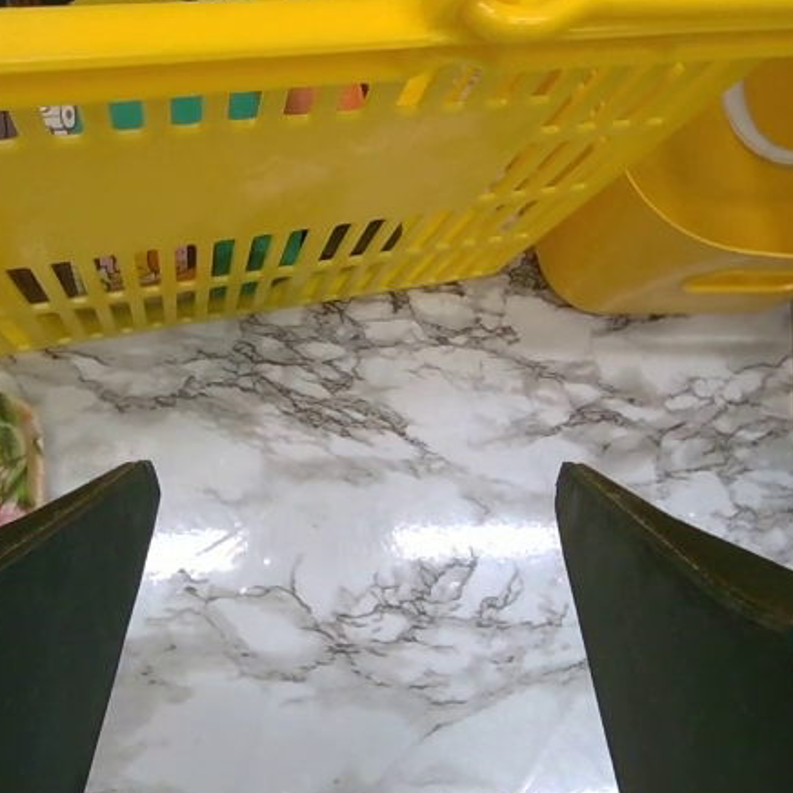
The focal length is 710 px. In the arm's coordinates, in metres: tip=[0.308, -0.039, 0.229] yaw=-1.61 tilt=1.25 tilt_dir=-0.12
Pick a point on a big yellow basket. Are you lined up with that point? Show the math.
Big yellow basket: pixel (522, 71)
Going straight down, the gripper lands at: (269, 583)
Error right in the image: about 0.043 m
Error up in the image: about 0.112 m
Image right, in the arm's axes = (cos(yaw), sin(yaw)) = (cos(-1.61), sin(-1.61)) = (-0.039, -0.999)
Image up, in the arm's axes = (-sin(yaw), cos(yaw)) = (0.999, -0.039)
Move = error right * image right + error up * image up = 0.043 * (-0.039, -0.999) + 0.112 * (0.999, -0.039) = (0.110, -0.047) m
Goal = tip + move = (0.308, -0.039) + (0.110, -0.047) = (0.418, -0.086) m
Distance to move = sqrt(0.110^2 + (-0.047)^2) = 0.120 m
Lined up (within 0.02 m)? 0.120 >= 0.02, so no
